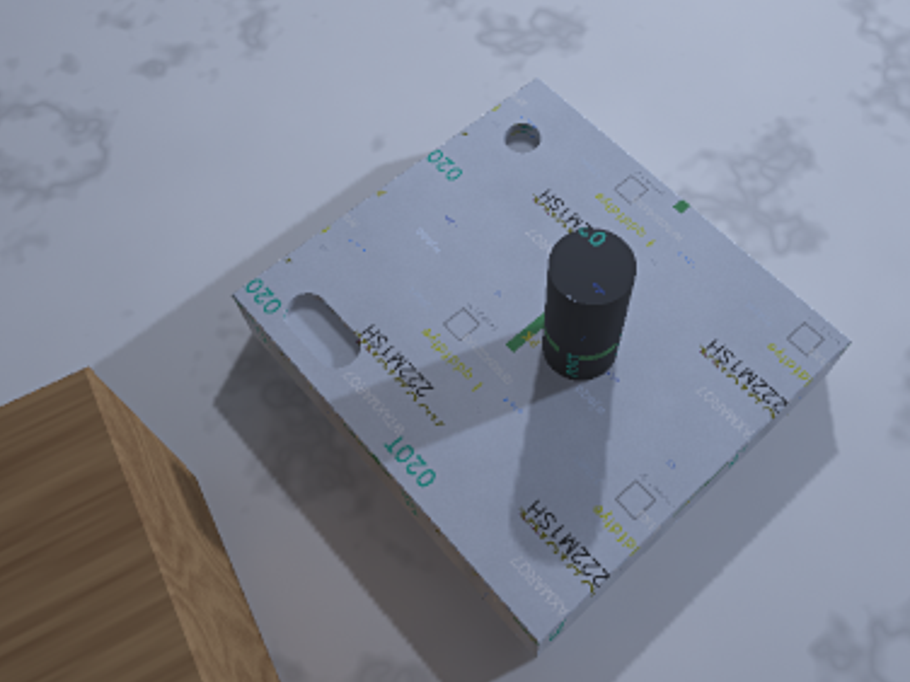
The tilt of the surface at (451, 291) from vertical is 90°.
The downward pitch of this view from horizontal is 64°.
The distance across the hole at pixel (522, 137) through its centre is 0.012 m.
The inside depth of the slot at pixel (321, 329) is 0.004 m.
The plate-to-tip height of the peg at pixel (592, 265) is 0.045 m.
